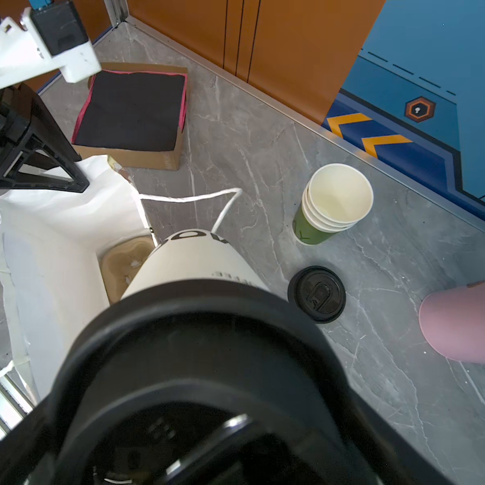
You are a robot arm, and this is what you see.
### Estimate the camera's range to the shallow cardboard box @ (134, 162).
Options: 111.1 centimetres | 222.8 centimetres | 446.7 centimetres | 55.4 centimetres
55.4 centimetres

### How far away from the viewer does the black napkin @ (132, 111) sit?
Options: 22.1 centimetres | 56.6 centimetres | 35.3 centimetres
56.6 centimetres

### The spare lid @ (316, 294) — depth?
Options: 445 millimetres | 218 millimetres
445 millimetres

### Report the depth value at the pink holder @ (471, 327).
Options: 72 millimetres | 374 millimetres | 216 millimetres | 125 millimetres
374 millimetres

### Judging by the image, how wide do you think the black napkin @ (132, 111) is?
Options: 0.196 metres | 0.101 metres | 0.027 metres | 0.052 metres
0.196 metres

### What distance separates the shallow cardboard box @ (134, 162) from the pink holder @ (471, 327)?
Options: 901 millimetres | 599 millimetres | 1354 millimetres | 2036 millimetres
599 millimetres

